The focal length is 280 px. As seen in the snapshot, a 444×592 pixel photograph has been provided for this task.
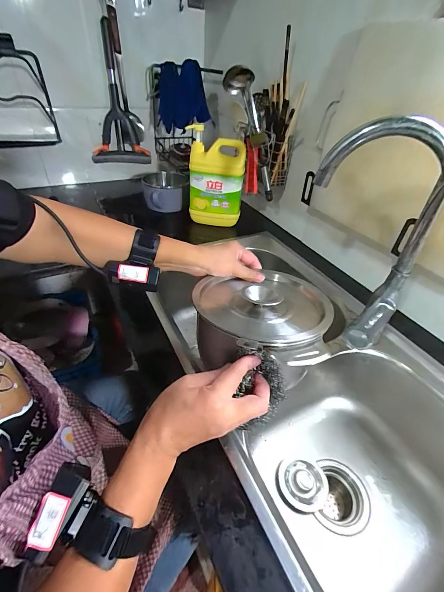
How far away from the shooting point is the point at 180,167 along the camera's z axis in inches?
39.37

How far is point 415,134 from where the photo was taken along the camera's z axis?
0.340 metres

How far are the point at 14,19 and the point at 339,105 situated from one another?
0.850 meters

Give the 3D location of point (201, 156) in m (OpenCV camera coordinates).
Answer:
(-0.051, -0.356, 0.728)

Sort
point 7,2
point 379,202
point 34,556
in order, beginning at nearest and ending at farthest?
1. point 34,556
2. point 379,202
3. point 7,2

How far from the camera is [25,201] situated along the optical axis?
0.335 m

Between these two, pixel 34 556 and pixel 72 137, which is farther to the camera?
pixel 72 137

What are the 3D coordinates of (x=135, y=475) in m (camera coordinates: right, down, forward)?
(-0.080, 0.166, 0.263)

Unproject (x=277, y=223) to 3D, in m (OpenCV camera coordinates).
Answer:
(0.170, -0.223, 0.875)

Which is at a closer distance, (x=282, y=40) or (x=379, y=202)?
(x=379, y=202)

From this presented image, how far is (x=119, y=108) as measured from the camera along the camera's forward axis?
91.8 cm

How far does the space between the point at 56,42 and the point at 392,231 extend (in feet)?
3.285

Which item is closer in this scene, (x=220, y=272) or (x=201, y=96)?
(x=220, y=272)

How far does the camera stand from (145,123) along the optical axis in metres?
1.009

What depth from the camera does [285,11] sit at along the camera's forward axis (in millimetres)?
840

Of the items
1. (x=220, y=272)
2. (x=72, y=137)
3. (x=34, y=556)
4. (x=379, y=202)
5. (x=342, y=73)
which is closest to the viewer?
(x=34, y=556)

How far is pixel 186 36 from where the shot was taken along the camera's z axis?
97.4 cm

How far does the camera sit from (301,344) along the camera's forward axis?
0.332 metres

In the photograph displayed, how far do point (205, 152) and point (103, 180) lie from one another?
0.489 m

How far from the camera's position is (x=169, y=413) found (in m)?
0.280

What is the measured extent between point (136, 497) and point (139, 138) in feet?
3.391

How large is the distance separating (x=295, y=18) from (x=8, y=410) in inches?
45.93

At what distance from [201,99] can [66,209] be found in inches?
29.48
